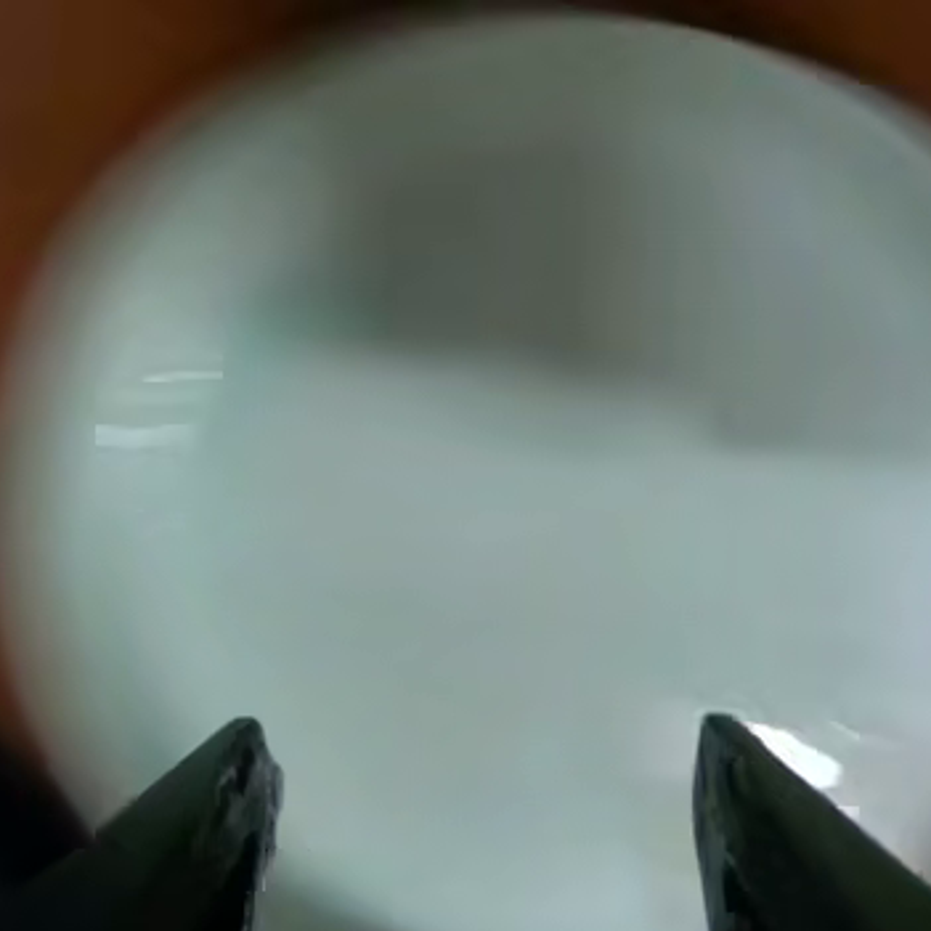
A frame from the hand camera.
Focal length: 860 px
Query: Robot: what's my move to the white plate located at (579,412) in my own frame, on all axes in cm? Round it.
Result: 2 centimetres to the right / 2 centimetres up / 7 centimetres forward
